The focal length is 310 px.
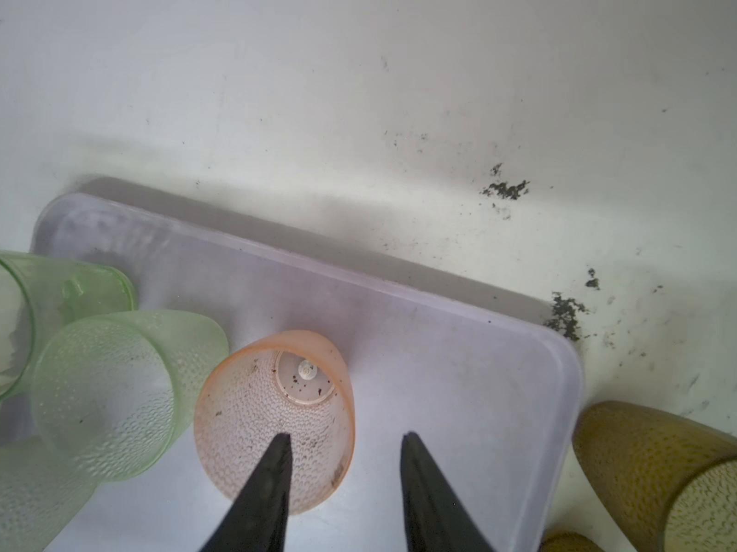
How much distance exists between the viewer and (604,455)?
0.182m

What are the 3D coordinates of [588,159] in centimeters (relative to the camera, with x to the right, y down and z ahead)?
(14.1, -7.1, 21.0)

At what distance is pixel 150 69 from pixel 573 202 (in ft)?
0.990

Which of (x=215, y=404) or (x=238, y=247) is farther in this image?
(x=238, y=247)

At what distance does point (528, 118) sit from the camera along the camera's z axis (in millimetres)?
209

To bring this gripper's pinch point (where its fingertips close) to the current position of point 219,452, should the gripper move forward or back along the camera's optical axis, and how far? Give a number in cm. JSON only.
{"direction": "forward", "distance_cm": 4.9}

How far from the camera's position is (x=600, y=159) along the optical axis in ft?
0.690

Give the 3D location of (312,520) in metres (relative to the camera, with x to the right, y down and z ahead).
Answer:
(-0.041, 0.162, 0.221)

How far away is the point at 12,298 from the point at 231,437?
0.122 m

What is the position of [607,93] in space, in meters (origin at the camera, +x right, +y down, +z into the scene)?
(0.152, -0.110, 0.208)

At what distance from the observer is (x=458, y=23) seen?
0.678ft

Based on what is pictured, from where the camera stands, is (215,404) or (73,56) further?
(73,56)

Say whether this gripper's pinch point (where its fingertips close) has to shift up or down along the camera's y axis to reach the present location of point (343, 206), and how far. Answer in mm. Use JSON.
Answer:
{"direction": "up", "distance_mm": 94}

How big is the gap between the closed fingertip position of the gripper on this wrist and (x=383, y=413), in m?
0.128

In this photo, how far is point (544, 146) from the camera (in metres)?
0.210

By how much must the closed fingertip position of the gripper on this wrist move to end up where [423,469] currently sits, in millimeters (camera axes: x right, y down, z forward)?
(21, -4, -16)

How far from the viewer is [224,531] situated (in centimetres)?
5.9

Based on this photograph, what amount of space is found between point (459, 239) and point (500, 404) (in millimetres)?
106

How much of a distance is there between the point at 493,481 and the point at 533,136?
21.6 cm

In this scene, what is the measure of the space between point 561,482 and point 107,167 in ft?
1.241

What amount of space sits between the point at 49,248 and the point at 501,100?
332 mm

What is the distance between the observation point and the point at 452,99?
8.22 inches

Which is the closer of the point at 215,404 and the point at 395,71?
the point at 215,404

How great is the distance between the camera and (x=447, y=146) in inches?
8.26

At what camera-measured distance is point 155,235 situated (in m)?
0.209
